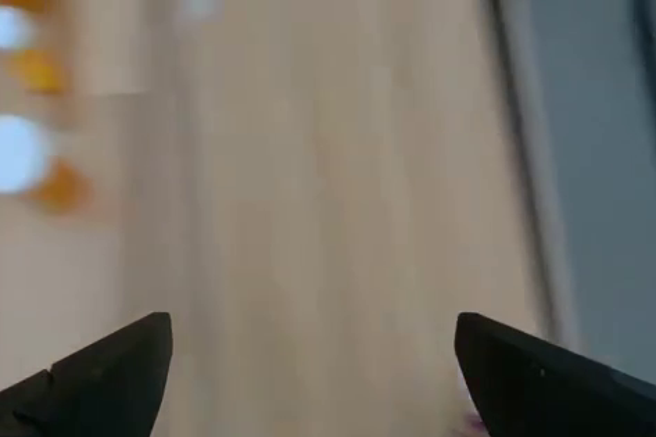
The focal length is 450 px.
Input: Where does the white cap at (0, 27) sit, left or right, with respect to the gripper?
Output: Left.
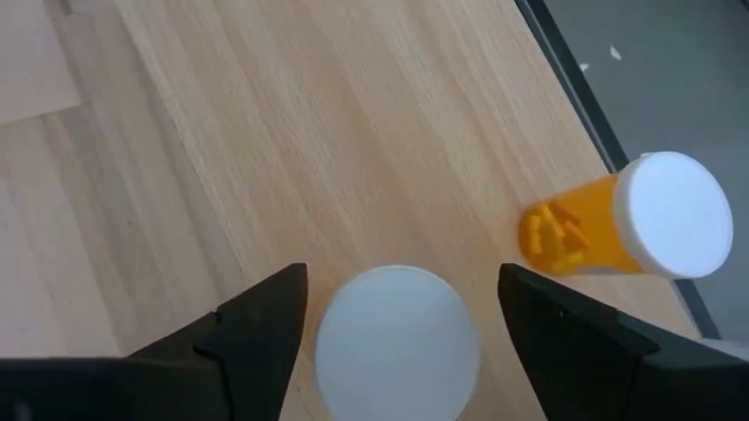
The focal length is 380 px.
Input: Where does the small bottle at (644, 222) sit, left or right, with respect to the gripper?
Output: Right.
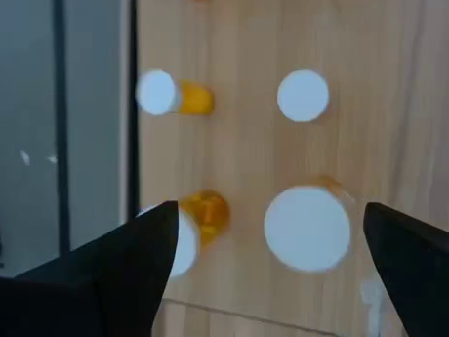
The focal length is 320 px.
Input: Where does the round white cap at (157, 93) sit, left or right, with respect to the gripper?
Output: Left.
